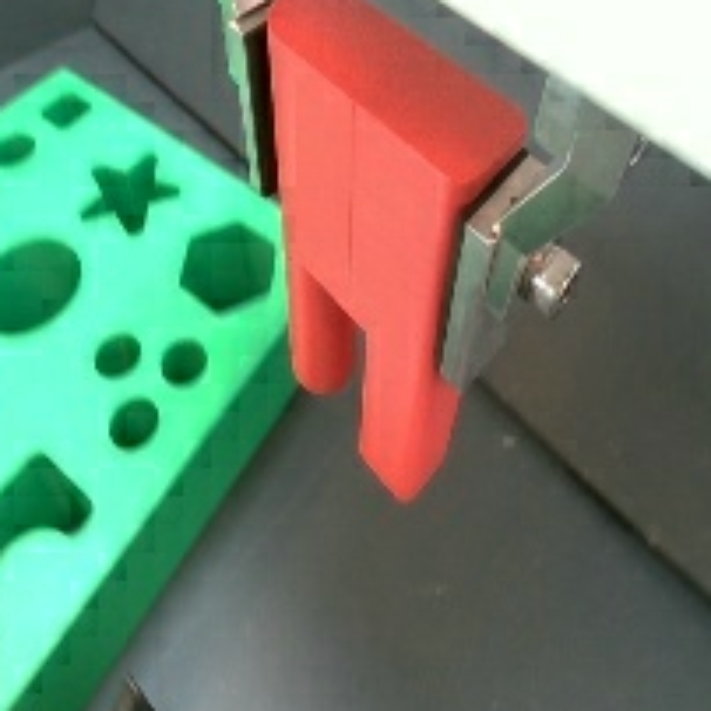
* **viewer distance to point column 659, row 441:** 27.6 cm
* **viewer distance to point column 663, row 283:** 27.4 cm
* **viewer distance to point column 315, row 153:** 13.2 cm
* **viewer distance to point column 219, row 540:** 27.1 cm
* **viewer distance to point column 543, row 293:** 10.9 cm
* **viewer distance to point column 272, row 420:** 30.0 cm
